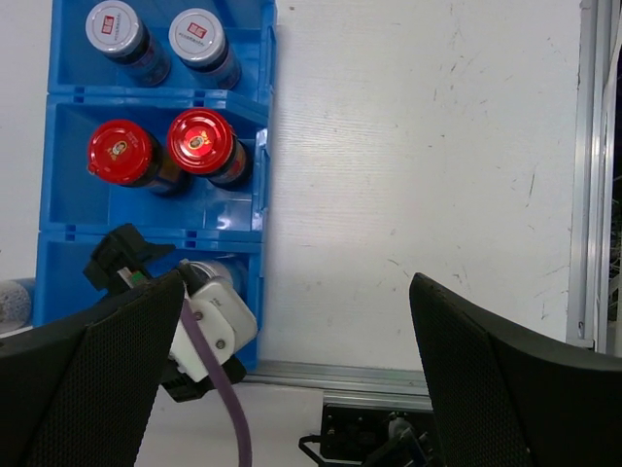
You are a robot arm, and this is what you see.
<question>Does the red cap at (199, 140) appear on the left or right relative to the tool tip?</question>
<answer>left</answer>
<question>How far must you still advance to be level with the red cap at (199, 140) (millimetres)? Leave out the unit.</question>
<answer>234</answer>
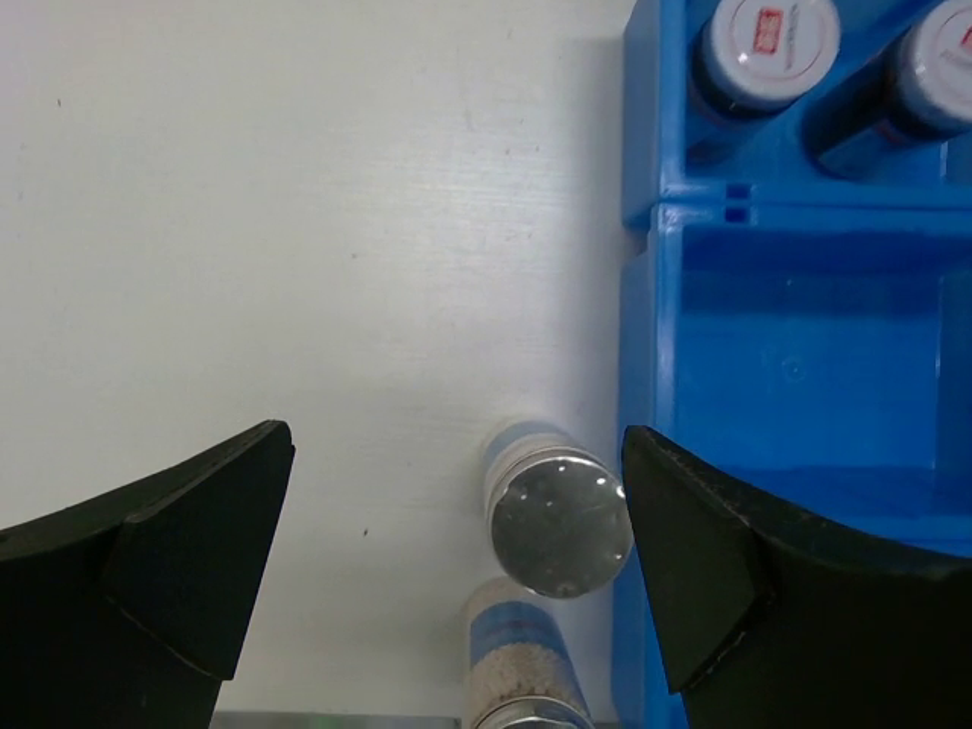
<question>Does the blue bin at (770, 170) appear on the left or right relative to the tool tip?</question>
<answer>right</answer>
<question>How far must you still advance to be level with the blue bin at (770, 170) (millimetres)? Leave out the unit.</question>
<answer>255</answer>
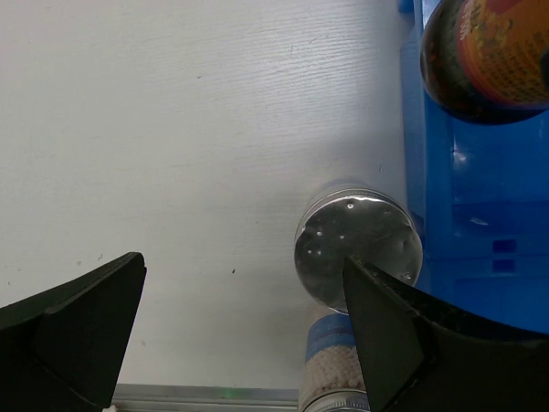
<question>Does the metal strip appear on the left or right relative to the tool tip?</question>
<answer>left</answer>
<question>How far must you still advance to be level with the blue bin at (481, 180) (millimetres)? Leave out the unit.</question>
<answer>122</answer>
